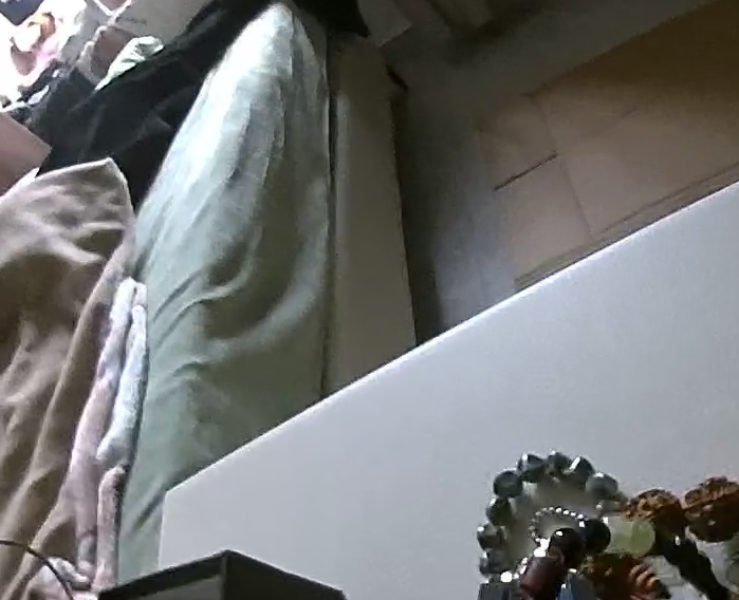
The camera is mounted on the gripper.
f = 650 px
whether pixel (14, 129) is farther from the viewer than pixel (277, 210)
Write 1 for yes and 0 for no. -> 1
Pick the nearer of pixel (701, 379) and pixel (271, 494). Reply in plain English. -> pixel (701, 379)
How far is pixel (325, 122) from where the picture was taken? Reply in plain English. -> Estimated at 95.1 cm.
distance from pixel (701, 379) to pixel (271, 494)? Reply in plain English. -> Straight line: 20.4 cm.
